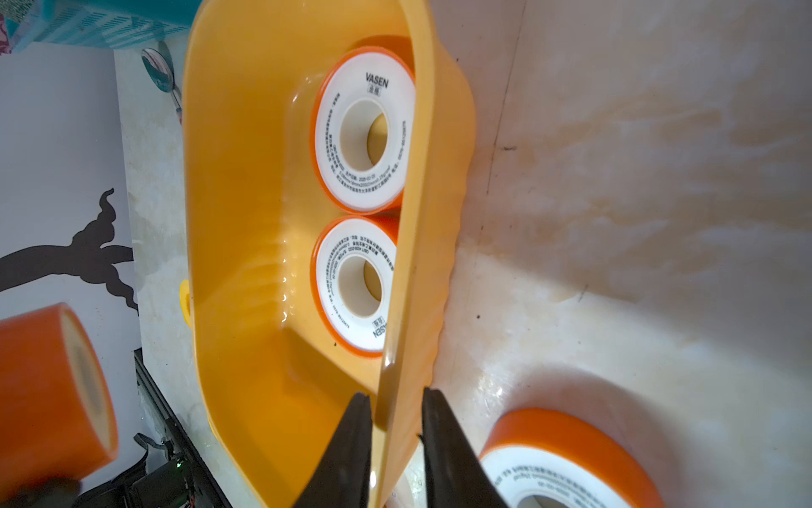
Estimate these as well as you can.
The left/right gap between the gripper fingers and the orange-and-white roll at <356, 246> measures 2.3 cm to the left.
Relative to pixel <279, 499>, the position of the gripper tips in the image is higher.
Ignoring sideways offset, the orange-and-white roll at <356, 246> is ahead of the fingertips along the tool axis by 7.3 cm.
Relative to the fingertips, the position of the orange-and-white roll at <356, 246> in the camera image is higher.
